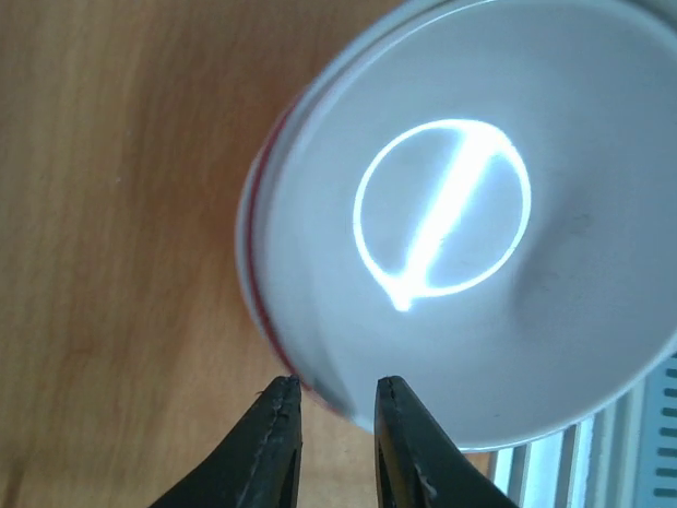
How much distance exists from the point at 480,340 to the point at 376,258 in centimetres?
4.3

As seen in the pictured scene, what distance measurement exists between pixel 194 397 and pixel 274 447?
128 millimetres

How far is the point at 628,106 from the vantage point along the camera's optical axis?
0.105 meters

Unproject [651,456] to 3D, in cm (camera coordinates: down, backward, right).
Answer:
(11.5, -24.5, 17.8)

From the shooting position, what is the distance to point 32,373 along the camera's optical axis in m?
0.163

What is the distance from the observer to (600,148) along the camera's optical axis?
0.114 meters

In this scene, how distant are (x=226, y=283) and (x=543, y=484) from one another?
0.636 ft

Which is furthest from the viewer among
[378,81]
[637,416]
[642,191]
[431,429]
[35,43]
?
[637,416]

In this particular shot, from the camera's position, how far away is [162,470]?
175 millimetres

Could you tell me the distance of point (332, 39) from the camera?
199mm

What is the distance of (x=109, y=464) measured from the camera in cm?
17.0

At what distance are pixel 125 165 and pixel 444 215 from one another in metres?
0.131

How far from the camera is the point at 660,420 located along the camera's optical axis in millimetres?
247

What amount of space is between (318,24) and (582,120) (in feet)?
0.439

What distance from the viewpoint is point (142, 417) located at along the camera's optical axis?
0.174 metres

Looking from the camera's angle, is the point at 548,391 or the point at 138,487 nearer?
the point at 548,391

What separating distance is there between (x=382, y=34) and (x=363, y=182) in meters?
0.043

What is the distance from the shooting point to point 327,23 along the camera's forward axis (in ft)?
0.649

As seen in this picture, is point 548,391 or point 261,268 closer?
point 261,268

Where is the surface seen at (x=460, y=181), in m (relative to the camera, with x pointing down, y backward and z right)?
(-0.020, -0.120, 0.034)

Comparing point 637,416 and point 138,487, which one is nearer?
point 138,487

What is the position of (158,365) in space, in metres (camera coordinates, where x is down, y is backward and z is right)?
(0.046, -0.176, -0.074)

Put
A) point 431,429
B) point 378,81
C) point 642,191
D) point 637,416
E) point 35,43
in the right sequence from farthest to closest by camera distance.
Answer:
1. point 637,416
2. point 35,43
3. point 642,191
4. point 378,81
5. point 431,429
